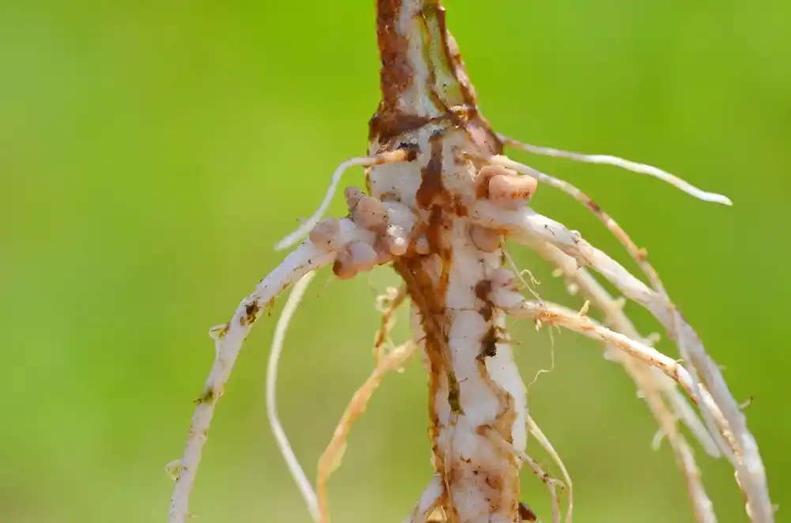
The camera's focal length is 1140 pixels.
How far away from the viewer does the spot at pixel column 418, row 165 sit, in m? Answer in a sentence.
It's 0.111 m away.
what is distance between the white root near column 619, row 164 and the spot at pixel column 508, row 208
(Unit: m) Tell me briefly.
0.012 m
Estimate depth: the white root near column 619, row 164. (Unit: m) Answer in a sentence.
I'd estimate 0.110 m.
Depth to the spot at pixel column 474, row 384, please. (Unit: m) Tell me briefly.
Estimated at 0.111 m.
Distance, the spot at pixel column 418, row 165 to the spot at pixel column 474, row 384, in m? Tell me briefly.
Just about 0.022 m.
